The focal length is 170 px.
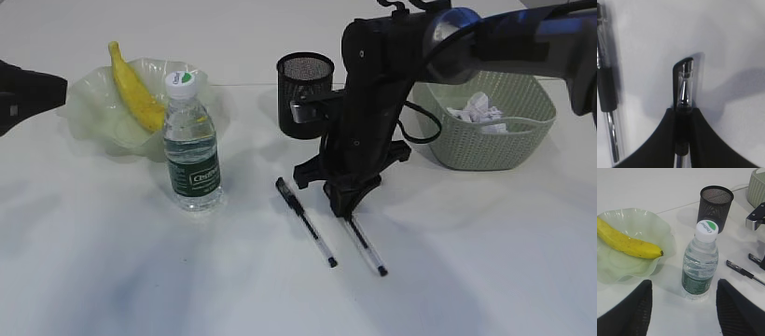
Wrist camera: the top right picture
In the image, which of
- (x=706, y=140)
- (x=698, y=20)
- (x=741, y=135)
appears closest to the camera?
(x=706, y=140)

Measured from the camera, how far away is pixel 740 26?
101mm

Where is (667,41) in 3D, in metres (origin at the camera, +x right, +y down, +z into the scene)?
(-0.009, -0.027, 0.107)

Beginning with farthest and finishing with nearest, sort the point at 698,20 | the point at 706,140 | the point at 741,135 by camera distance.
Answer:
the point at 741,135, the point at 698,20, the point at 706,140

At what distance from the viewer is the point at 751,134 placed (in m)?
0.122

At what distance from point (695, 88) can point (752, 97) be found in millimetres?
38

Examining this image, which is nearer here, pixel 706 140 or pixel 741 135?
pixel 706 140

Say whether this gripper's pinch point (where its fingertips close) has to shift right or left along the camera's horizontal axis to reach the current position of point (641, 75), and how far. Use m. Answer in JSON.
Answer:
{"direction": "left", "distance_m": 0.028}

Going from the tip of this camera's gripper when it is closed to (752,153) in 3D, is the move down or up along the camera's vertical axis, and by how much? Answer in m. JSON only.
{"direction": "down", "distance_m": 0.030}

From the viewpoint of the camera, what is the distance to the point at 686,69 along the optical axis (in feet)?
0.351

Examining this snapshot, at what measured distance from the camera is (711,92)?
0.115 metres

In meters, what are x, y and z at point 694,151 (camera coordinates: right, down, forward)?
(0.007, 0.034, 0.089)

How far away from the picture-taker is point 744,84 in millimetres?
111

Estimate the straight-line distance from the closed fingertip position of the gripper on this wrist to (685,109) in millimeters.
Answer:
10

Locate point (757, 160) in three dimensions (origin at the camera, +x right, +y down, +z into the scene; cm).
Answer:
(5.6, 5.6, 12.9)

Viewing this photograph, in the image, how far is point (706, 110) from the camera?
12.0 centimetres

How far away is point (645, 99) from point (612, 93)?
0.87 inches

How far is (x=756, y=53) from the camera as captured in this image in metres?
0.105

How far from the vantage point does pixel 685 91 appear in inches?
4.36

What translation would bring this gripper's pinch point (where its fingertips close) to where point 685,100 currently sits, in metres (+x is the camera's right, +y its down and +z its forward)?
(0.002, -0.010, -0.010)

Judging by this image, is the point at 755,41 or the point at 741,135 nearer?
the point at 755,41

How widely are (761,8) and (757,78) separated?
0.042 m

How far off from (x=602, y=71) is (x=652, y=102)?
0.124 ft

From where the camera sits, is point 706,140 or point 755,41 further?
point 755,41

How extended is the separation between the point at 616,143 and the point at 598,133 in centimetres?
1.6

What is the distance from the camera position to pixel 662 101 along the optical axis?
121 millimetres
